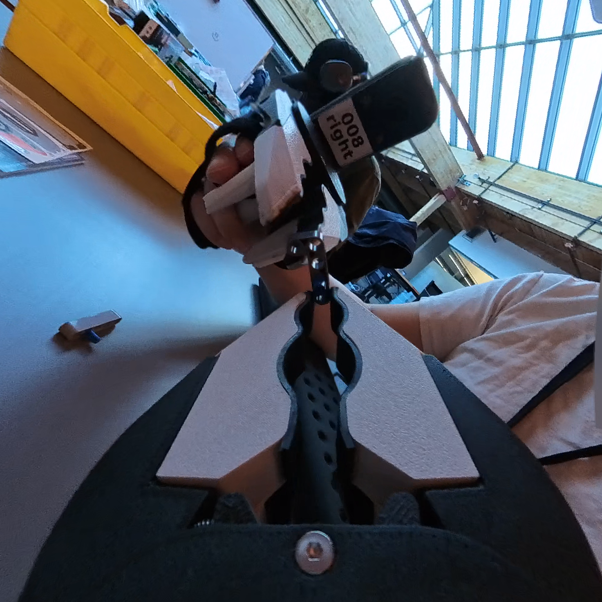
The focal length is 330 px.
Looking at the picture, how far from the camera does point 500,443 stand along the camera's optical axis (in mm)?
65

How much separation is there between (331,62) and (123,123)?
32.6cm

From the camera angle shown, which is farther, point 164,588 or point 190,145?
point 190,145

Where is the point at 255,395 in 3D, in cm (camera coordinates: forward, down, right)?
(8.2, 2.4, -1.1)

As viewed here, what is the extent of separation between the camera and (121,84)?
0.445m

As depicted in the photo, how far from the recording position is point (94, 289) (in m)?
0.235

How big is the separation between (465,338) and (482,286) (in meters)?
0.078

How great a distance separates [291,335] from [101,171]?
372 millimetres

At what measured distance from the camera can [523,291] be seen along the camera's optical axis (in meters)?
0.396

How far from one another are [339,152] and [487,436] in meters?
0.243

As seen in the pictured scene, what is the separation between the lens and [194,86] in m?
1.364

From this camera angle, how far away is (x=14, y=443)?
0.136 m

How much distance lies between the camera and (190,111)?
46.2cm

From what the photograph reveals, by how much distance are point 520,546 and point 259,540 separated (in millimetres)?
42

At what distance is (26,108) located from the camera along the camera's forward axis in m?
0.350

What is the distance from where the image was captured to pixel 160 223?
39.3 centimetres

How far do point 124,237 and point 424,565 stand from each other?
335 mm

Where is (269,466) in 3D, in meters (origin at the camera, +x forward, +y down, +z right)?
(0.067, 0.035, -0.006)

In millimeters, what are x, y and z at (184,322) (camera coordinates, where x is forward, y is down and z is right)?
(284, 19, -96)
